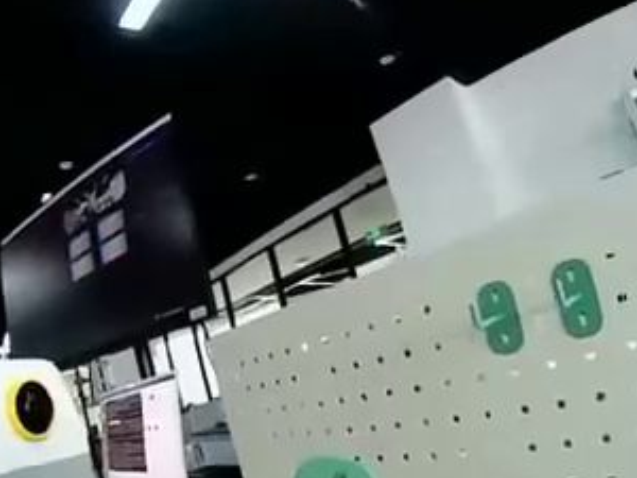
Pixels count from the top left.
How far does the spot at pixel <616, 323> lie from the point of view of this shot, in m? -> Around 0.206 metres
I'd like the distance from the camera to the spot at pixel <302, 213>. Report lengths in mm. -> Around 4500 millimetres
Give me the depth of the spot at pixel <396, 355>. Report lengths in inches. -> Around 12.4 inches
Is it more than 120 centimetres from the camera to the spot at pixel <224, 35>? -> Yep
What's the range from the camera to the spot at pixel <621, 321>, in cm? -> Around 20.4 centimetres
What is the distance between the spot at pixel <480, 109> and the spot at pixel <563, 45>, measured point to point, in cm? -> Around 74.5 centimetres
